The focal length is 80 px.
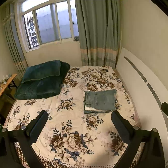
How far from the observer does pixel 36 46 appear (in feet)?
5.735

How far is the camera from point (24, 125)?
685 millimetres

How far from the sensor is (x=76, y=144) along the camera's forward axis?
1.902 ft

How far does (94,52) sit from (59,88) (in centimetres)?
105.4

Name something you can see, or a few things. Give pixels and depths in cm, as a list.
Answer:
- dark green folded quilt [42,80]: 111.2 cm
- bed [73,124]: 75.2 cm
- pants [100,100]: 80.0 cm

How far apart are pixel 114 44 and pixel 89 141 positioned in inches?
64.67

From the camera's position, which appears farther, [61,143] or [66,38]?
[66,38]

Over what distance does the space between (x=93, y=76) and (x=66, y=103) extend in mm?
656

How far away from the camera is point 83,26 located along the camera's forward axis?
1.206 meters

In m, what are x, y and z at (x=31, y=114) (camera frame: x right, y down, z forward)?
(-0.673, 0.390, 0.820)

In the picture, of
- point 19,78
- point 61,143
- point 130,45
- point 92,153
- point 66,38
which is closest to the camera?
point 92,153

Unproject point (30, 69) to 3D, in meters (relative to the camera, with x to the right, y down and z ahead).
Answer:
(-0.957, -0.270, 1.179)

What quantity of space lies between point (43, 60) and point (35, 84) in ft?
3.303

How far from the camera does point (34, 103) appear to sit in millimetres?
951

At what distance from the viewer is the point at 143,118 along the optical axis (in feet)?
2.180

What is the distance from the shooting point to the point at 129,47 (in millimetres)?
1128

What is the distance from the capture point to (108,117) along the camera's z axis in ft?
2.603

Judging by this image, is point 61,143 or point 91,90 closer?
point 61,143
